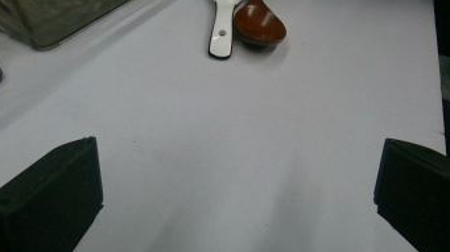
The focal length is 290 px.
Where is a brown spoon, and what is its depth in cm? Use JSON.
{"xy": [259, 25], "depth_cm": 21.2}
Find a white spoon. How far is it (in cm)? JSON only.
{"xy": [223, 11], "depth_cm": 23.4}
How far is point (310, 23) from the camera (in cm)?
26.3
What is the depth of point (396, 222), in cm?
7.4
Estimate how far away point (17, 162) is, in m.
0.142
